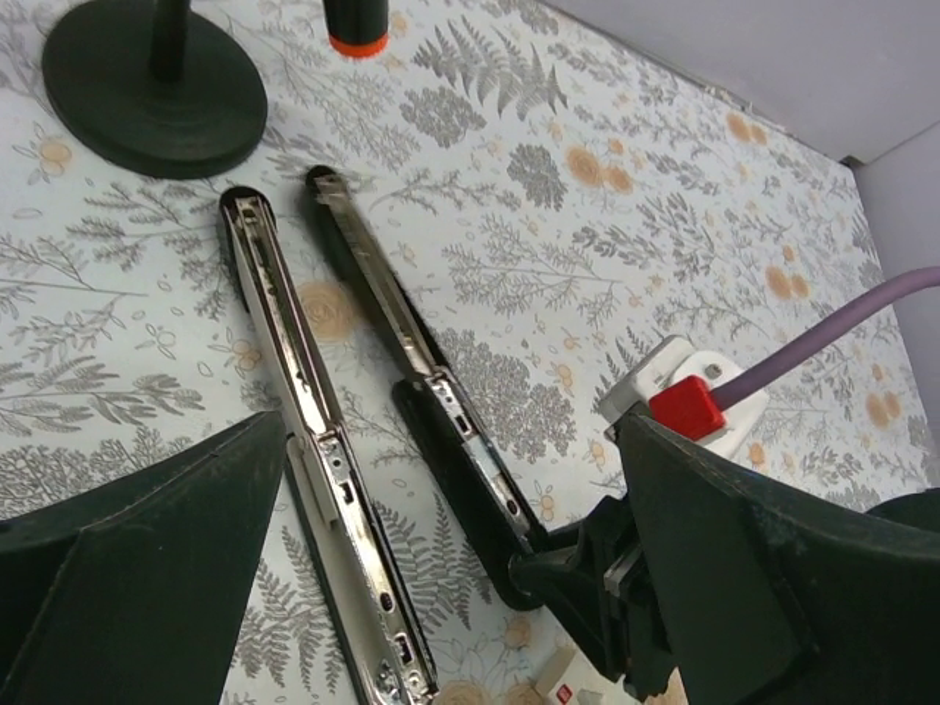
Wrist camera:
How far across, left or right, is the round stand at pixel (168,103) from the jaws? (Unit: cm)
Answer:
Left: 16.1 cm.
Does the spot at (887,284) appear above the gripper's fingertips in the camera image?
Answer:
Yes.
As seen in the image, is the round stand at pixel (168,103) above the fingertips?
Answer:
Yes.
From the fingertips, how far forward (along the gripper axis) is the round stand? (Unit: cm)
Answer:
About 22.7 cm.
